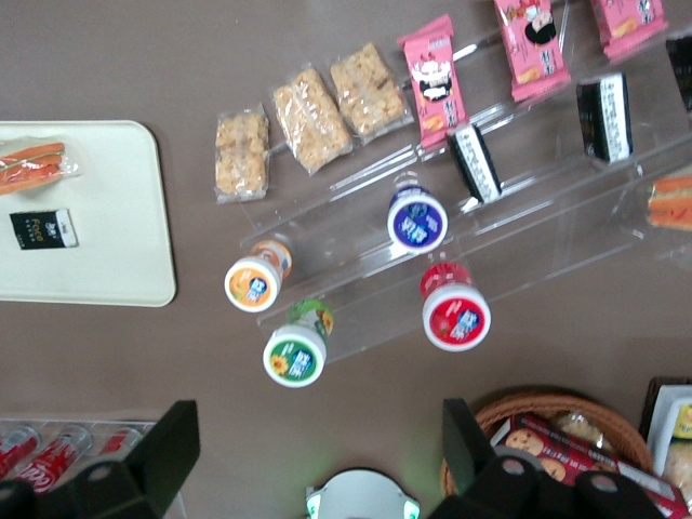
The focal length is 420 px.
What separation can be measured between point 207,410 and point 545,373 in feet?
1.748

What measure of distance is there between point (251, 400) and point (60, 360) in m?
0.326

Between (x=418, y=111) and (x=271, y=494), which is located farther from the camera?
(x=271, y=494)

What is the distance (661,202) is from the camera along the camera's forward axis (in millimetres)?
365

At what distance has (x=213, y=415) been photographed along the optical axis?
26.97 inches

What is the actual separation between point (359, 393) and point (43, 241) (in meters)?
0.508

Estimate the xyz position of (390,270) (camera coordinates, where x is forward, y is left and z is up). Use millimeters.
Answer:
(576, -55, -15)

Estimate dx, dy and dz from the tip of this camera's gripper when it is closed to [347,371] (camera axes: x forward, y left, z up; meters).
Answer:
(0.480, -0.005, -0.116)

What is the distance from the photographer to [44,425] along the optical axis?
71.8cm

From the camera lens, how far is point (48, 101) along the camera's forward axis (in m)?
0.553

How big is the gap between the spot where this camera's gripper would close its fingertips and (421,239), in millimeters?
257

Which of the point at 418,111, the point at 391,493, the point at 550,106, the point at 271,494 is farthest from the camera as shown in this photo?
the point at 271,494

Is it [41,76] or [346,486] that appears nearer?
[41,76]

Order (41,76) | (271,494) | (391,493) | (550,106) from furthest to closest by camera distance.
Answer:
(271,494) > (391,493) > (41,76) > (550,106)

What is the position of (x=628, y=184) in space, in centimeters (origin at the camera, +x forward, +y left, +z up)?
(50.8, -34.2, 9.3)

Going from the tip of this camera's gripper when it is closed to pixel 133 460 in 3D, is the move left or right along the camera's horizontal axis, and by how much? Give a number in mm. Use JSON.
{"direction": "left", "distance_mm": 46}

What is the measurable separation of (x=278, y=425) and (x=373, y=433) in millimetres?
155

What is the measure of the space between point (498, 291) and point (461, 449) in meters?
0.486

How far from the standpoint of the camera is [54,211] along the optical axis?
572 mm

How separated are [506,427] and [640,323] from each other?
23.3cm

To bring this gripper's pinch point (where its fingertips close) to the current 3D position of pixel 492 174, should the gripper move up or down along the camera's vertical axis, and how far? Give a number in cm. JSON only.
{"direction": "up", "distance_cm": 13.4}

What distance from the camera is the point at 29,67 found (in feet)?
1.781

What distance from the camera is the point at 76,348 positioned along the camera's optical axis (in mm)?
670

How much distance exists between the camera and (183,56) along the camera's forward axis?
520 mm

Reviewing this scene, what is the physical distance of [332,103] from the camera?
0.488 meters

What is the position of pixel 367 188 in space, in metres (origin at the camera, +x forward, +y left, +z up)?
(0.545, -0.021, 0.094)

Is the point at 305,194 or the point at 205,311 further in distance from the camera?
the point at 205,311
